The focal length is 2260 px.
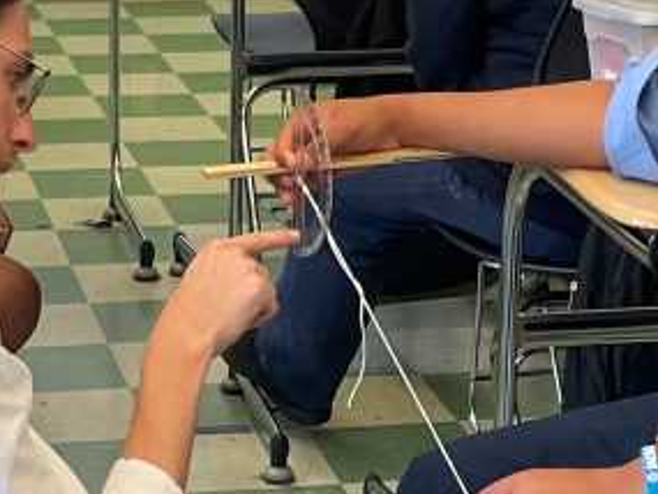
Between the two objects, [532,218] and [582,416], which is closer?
[582,416]

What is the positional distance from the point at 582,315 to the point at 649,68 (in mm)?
393

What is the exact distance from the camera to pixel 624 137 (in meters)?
2.20

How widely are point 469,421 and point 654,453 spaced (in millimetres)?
1711

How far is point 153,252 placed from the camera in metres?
4.22

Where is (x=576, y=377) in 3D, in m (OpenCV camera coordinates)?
(0.32, 0.17, 2.95)

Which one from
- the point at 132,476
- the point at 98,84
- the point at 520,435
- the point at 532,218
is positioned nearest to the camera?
the point at 132,476

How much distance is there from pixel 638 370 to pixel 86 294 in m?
1.50

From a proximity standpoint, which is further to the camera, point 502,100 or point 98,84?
point 98,84

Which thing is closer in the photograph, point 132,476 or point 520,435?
point 132,476

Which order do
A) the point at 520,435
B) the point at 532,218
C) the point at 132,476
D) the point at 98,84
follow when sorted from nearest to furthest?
the point at 132,476 → the point at 520,435 → the point at 532,218 → the point at 98,84

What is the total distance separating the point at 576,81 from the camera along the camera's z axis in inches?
100

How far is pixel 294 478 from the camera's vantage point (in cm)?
331

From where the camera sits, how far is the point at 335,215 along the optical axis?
3.30 metres

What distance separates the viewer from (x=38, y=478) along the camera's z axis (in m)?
1.46

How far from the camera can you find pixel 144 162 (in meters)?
4.93

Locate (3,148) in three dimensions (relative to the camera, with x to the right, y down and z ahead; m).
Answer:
(-0.23, -0.07, 1.59)

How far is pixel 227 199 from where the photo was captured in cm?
456

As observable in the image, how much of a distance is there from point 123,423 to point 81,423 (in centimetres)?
7

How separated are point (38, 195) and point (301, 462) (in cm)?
151

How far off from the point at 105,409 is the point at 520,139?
145 centimetres

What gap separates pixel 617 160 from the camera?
2.22 metres

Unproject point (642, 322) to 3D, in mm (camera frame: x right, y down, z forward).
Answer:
(347, 83, 2519)
